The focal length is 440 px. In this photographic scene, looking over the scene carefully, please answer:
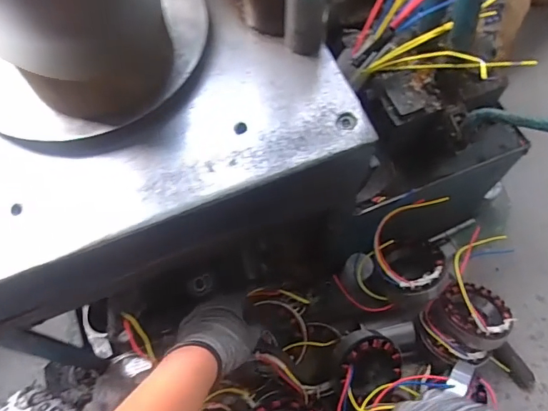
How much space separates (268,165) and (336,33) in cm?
30.7

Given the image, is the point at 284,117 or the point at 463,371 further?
the point at 463,371

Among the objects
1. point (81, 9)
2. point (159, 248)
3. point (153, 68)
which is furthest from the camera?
point (159, 248)

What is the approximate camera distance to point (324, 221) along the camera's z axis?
0.580 m

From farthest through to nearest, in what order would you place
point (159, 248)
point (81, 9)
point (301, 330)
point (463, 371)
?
point (301, 330) → point (463, 371) → point (159, 248) → point (81, 9)

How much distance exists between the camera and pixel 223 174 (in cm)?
42.6

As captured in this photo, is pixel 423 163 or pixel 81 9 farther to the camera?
pixel 423 163

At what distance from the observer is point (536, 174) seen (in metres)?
0.877

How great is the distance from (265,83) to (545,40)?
917 mm

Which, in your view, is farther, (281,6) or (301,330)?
(301,330)

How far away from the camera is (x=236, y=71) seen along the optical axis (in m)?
0.484

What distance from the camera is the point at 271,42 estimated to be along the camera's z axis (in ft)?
1.633

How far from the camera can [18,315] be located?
0.452 m

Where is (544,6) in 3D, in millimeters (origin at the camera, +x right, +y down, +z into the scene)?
(642, -467, 1119)

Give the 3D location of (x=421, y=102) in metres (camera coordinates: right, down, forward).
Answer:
(0.180, -0.124, 0.562)

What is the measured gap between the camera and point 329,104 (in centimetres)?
45.8

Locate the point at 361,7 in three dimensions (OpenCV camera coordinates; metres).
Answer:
(0.117, -0.265, 0.631)

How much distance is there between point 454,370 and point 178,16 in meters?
0.579

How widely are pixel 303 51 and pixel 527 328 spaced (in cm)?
65.4

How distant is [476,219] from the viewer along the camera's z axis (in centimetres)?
87.7

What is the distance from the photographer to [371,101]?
1.888 feet

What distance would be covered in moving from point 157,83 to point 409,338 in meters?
0.574

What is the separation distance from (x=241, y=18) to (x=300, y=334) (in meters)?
0.459
